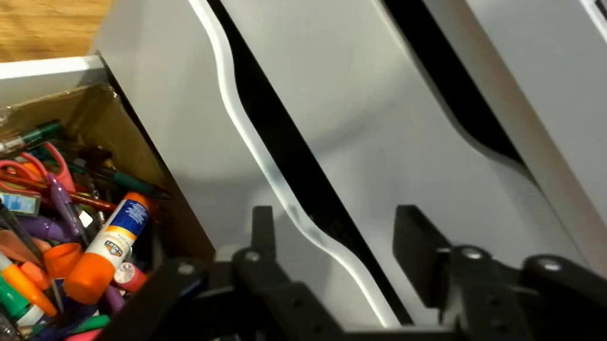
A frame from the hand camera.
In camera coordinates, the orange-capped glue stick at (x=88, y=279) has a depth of 30 centimetres.
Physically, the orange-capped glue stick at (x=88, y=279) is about 10 centimetres in length.
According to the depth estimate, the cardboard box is 39 centimetres from the camera.
